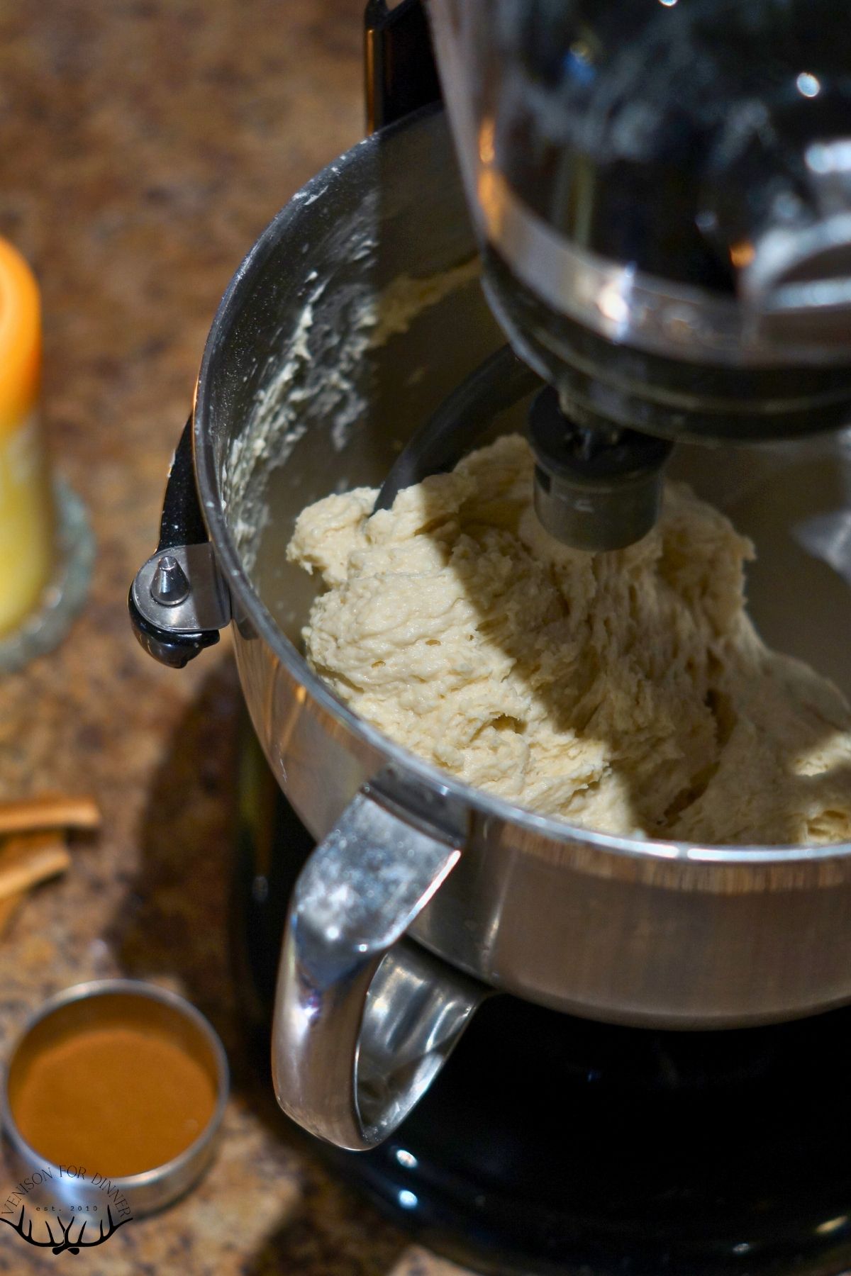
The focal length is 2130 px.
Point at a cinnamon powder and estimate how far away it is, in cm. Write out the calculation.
Location: (111, 1086)
Edges: (9, 1097), (215, 1078)
Apparent size = √((215 - 9)² + (1097 - 1078)²) = 207 px
Real size ≈ 6.3 cm
Depth = focal length × real size / apparent size = 2130 × 6.3 / 207 = 64.8 cm
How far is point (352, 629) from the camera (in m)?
0.574
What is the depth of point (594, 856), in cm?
47.6
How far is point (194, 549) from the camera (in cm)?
55.0
